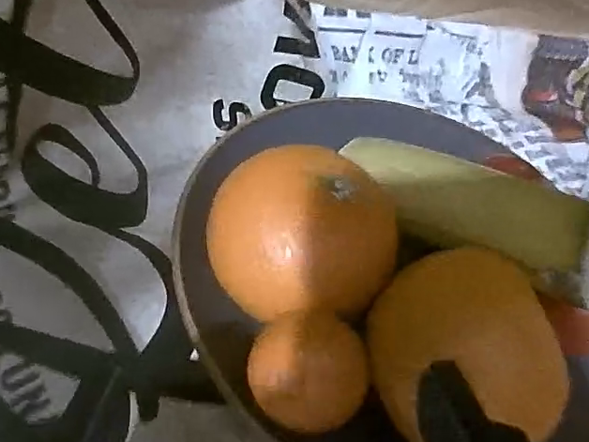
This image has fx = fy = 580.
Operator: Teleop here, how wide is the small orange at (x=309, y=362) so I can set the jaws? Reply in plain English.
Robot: Approximately 0.033 m.
